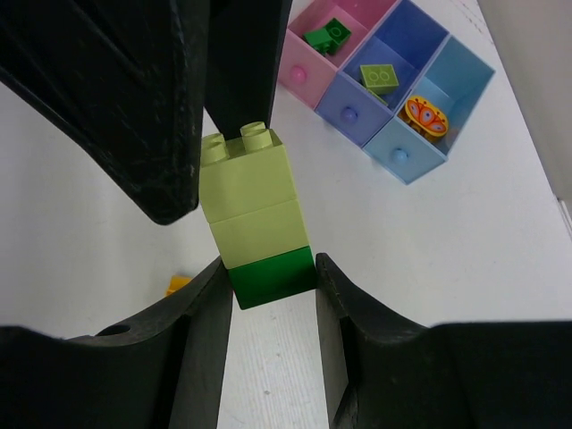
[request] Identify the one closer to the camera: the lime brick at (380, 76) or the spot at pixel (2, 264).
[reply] spot at pixel (2, 264)
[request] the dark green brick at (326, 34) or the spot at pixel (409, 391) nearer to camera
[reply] spot at pixel (409, 391)
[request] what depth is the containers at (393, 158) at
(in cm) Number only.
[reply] 40.6
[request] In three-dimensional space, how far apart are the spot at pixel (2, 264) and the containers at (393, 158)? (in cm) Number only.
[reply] 40.0
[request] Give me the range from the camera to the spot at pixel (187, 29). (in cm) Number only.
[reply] 7.1
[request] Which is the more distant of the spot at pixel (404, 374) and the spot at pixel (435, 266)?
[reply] spot at pixel (435, 266)
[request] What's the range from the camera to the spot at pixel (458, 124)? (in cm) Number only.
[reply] 41.6
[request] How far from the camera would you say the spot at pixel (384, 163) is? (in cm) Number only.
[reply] 43.2
